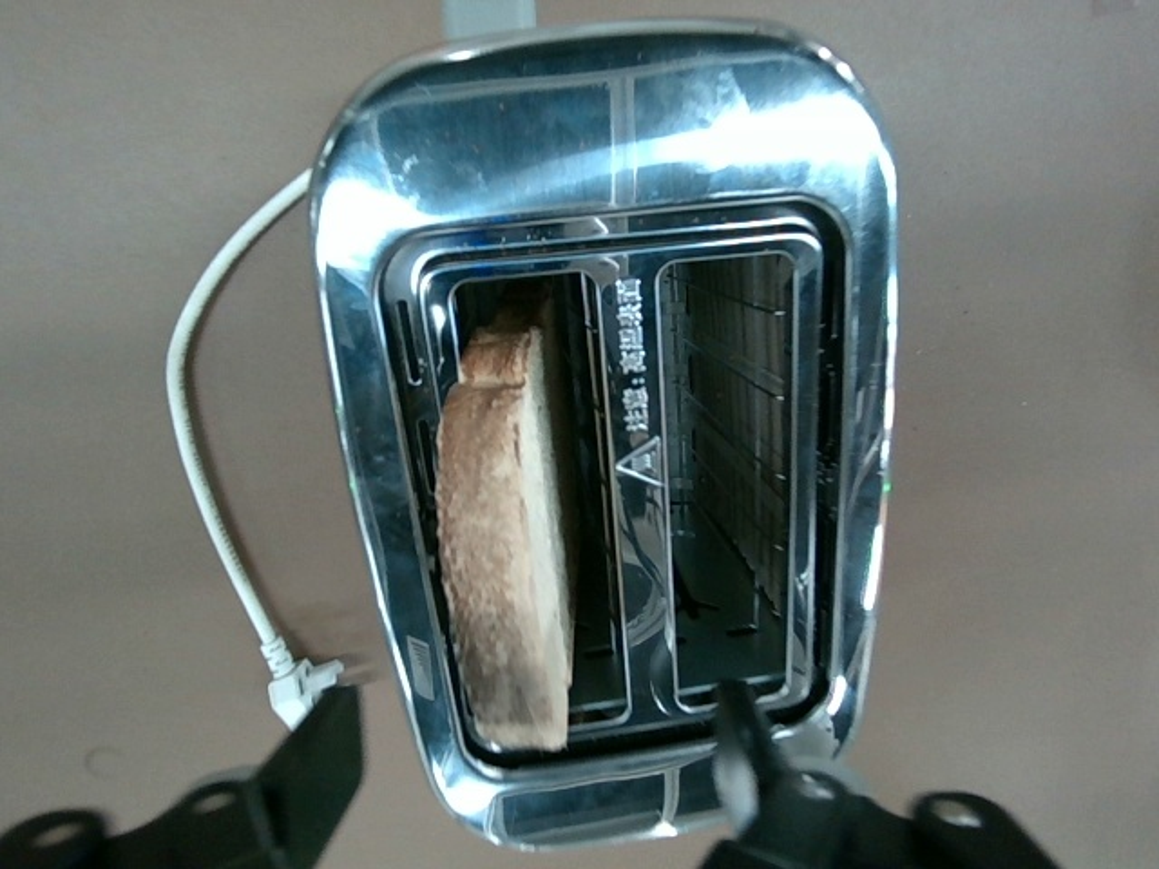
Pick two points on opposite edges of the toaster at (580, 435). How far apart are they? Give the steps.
True size ≈ 14.9 cm
Opposite edges: (345, 458), (891, 405)
Size in the image = √((891 - 345)² + (458 - 405)²) = 549 px
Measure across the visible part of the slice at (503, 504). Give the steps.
True size ≈ 10.9 cm
Opposite edges: (495, 318), (515, 749)
Size in the image = √((515 - 495)² + (749 - 318)²) = 431 px
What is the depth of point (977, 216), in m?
0.367
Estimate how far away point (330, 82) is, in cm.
31.1
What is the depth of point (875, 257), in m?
0.180
